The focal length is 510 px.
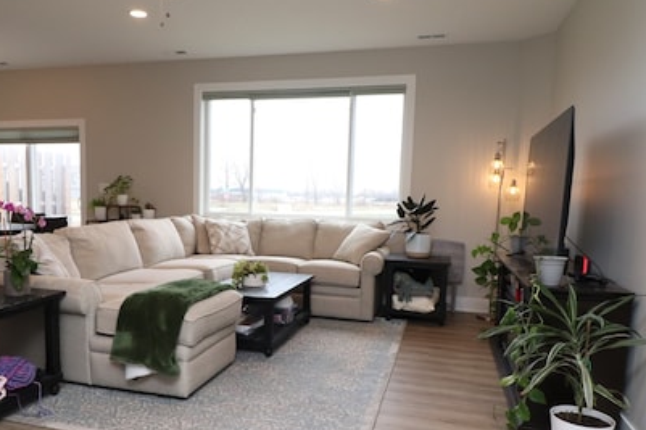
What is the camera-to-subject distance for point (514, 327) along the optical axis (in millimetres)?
2413

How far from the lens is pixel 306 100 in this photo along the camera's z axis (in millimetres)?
5884

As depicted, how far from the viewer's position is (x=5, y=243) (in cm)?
267

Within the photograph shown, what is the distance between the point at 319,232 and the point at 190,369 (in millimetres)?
2858

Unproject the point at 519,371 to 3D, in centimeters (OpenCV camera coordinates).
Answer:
(102, 82, 269)

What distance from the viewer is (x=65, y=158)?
6513 mm

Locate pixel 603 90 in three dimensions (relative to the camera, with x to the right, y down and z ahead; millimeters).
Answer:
(1717, -750, 3362)

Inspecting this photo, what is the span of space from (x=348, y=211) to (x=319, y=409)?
10.8ft

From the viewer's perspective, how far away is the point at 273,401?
2.76 m

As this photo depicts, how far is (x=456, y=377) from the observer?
10.9 ft

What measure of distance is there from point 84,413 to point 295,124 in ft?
13.4

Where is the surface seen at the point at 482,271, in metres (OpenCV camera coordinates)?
(1.49, 0.54, 4.89)

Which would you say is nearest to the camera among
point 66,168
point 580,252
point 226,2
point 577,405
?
point 577,405

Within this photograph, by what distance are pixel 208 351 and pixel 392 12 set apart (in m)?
3.15

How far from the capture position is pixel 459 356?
149 inches

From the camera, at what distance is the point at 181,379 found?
8.92 feet

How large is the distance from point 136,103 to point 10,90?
1855mm

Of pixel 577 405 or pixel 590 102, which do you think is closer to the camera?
pixel 577 405

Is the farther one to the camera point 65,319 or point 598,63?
point 598,63

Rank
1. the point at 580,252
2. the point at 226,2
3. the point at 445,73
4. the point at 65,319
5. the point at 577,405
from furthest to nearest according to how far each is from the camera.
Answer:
the point at 445,73 > the point at 226,2 > the point at 580,252 > the point at 65,319 > the point at 577,405

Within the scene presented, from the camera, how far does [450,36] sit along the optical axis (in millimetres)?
5130

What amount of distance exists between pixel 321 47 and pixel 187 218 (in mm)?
2288

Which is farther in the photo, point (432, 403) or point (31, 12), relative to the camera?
point (31, 12)
